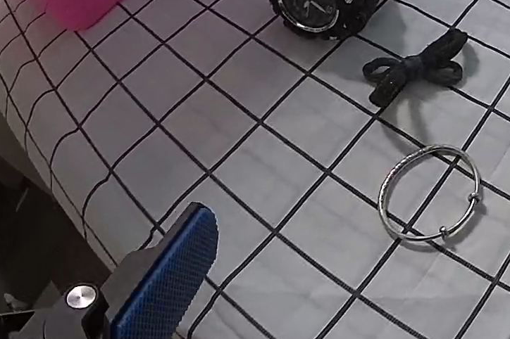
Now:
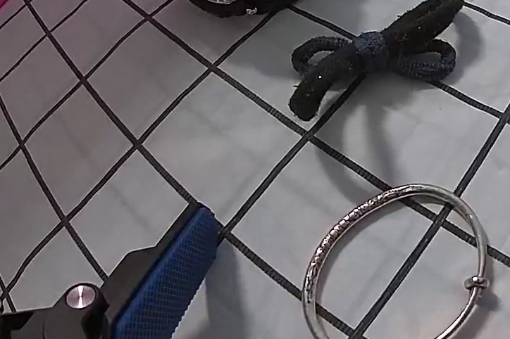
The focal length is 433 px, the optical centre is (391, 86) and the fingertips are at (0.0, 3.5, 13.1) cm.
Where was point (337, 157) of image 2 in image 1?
[393, 128]
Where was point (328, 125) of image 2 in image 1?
[387, 110]
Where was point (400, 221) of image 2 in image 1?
[431, 165]
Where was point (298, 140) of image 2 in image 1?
[369, 119]
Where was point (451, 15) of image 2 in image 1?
[460, 46]
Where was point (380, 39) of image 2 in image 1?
[419, 60]
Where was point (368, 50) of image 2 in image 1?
[413, 67]
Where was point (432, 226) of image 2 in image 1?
[449, 168]
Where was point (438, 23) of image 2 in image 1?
[453, 50]
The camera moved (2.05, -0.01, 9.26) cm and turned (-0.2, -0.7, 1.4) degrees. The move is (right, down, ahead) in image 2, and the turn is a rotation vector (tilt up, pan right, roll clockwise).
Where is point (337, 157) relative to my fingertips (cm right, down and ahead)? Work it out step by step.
In image 1: (393, 128)
Lens distortion: small
With the camera's turn undone = (393, 128) rotated by (0.2, 0.7, -1.4) degrees = (399, 126)
Parallax in x = 399 - 337 = 62 px
Pixels from centre = 399 - 391 = 8 px
Depth = (focal length · move right - pixels from centre · move ahead) / parallax = (433 · 2.05 - 8 · 9.26) / 62 = (887.65 - 74.08) / 62 = 813.57 / 62 = 13.1 cm
Right of the camera = (x - centre x) · depth / focal length = (337 - 391) · 13.1 / 433 = -1.6 cm
Down from the camera = (y - centre y) · depth / focal length = (157 - 86) · 13.1 / 433 = 2.1 cm
From the fingertips = (right, down, depth) - fingertips = (-1.6, 2.1, 13.1) - (0.0, 3.5, 13.1) = (-1.6, -1.4, 0.0) cm
If I closed now, would that point be between the fingertips? maybe
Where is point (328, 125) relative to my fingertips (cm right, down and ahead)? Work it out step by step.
In image 1: (387, 110)
Lens distortion: small
With the camera's turn undone = (387, 110) rotated by (0.2, 0.7, -1.4) degrees = (393, 109)
Parallax in x = 393 - 328 = 65 px
Pixels from centre = 393 - 391 = 2 px
Depth = (focal length · move right - pixels from centre · move ahead) / parallax = (433 · 2.05 - 2 · 9.26) / 65 = (887.65 - 18.52) / 65 = 869.13 / 65 = 13.4 cm
Right of the camera = (x - centre x) · depth / focal length = (328 - 391) · 13.4 / 433 = -1.9 cm
Down from the camera = (y - centre y) · depth / focal length = (125 - 86) · 13.4 / 433 = 1.2 cm
From the fingertips = (right, down, depth) - fingertips = (-1.9, 1.2, 13.4) - (0.0, 3.5, 13.1) = (-1.9, -2.3, 0.3) cm
If I closed now, would that point be between the fingertips? no
